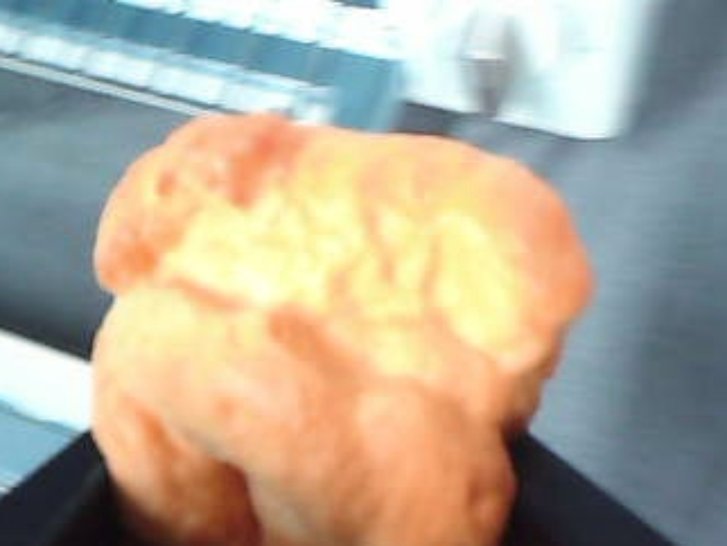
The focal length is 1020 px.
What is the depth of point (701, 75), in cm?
35.1
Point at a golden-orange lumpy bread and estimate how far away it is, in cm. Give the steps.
Location: (326, 335)
Edge pixels: (94, 425), (514, 436)
Apparent size = sqrt((514 - 94)^2 + (436 - 425)^2) = 420 px
Real size ≈ 3.9 cm
Distance from the camera = focal length * real size / apparent size = 1020 * 3.9 / 420 = 9.5 cm
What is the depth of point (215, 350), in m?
0.09
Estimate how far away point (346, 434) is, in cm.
8.3
